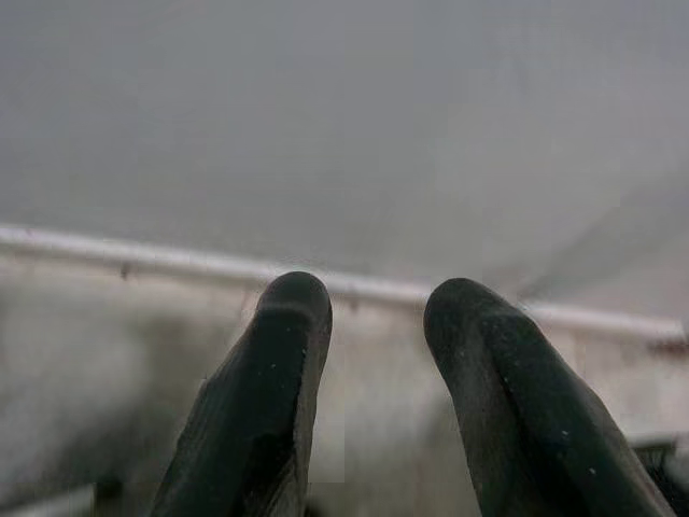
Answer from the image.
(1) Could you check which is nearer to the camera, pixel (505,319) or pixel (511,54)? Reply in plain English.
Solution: Between pixel (505,319) and pixel (511,54), the lens is nearest to pixel (505,319).
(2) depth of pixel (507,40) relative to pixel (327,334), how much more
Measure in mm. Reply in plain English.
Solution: The extra depth of pixel (507,40) over pixel (327,334) is 149 mm.
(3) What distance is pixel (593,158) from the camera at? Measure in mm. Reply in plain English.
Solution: Pixel (593,158) appears at a camera distance of 325 mm.
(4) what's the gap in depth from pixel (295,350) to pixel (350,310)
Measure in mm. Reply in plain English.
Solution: The depth of pixel (350,310) minus the depth of pixel (295,350) comes out to 600 mm.
